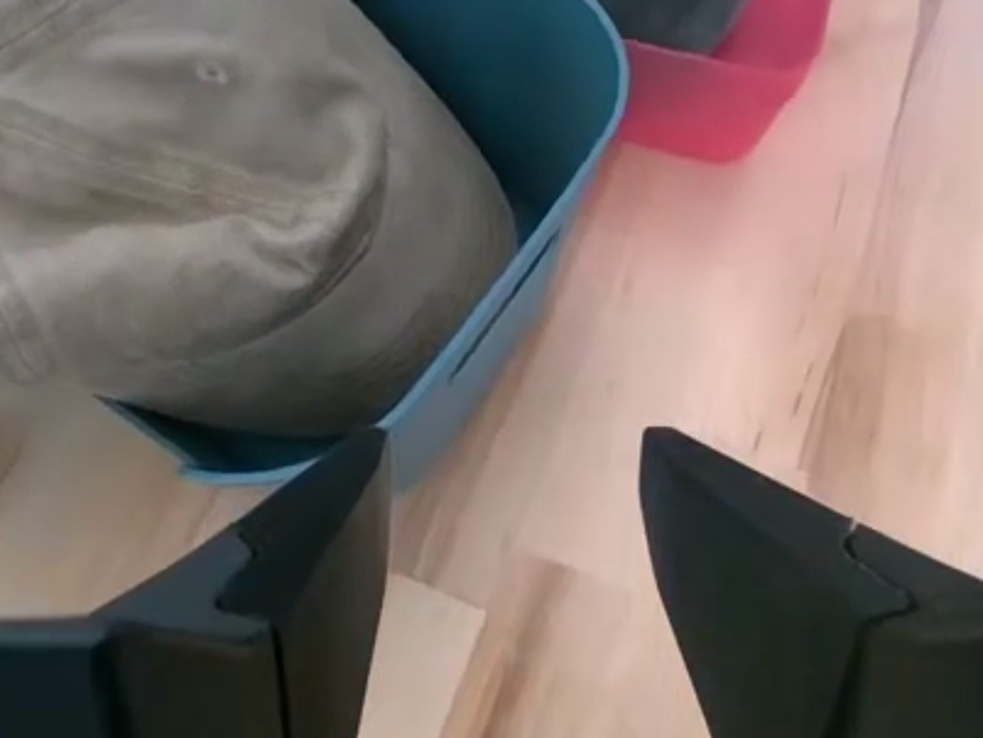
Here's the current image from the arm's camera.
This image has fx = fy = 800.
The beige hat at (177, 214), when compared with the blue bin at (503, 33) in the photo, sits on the left.
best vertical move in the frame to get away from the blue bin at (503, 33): down
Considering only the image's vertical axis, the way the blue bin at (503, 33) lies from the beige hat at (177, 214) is up.
